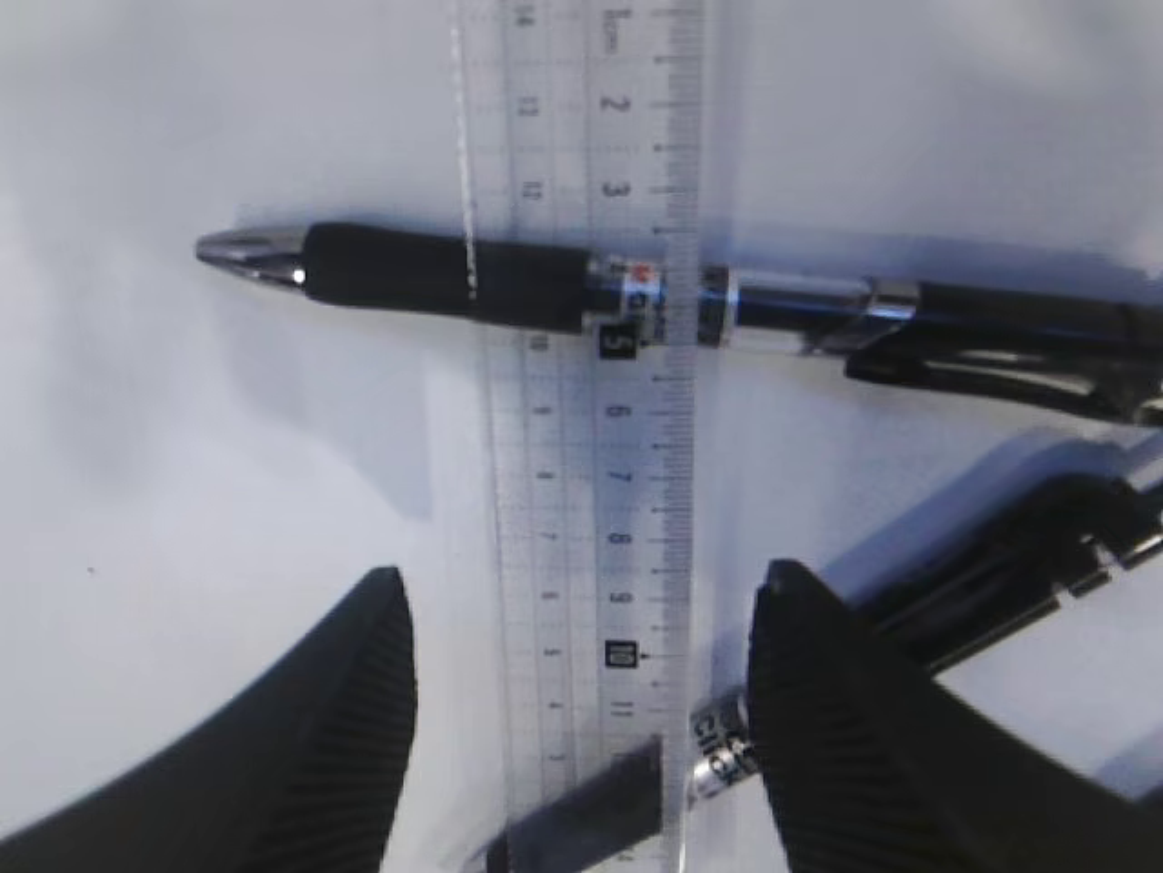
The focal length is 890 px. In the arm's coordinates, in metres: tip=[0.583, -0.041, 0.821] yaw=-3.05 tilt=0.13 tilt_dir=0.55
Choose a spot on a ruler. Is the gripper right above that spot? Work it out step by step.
Ruler: at (578, 90)
Spot straight below the gripper: (589, 505)
Error right in the picture: about -0.003 m
Error up in the picture: about 0.061 m
Picture right, in the arm's axes = (cos(yaw), sin(yaw)) = (cos(-3.05), sin(-3.05)) = (-0.996, -0.091)
Picture up, in the arm's axes = (-sin(yaw), cos(yaw)) = (0.091, -0.996)
Move = error right * picture right + error up * picture up = -0.003 * (-0.996, -0.091) + 0.061 * (0.091, -0.996) = (0.009, -0.060) m
New position = tip + move = (0.583, -0.041) + (0.009, -0.060) = (0.592, -0.101) m
Length of the move = sqrt(0.009^2 + (-0.060)^2) = 0.061 m
Lined up (within 0.02 m)? 0.061 >= 0.02, so no
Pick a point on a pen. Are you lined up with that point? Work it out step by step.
Pen: at (1073, 355)
Spot straight below the gripper: (589, 505)
Error right in the picture: about 0.063 m
Error up in the picture: about 0.030 m
Picture right, in the arm's axes = (cos(yaw), sin(yaw)) = (cos(-3.05), sin(-3.05)) = (-0.996, -0.091)
Picture up, in the arm's axes = (-sin(yaw), cos(yaw)) = (0.091, -0.996)
Move = error right * picture right + error up * picture up = 0.063 * (-0.996, -0.091) + 0.030 * (0.091, -0.996) = (-0.060, -0.036) m
New position = tip + move = (0.583, -0.041) + (-0.060, -0.036) = (0.523, -0.077) m
Length of the move = sqrt((-0.060)^2 + (-0.036)^2) = 0.070 m
Lined up (within 0.02 m)? 0.070 >= 0.02, so no
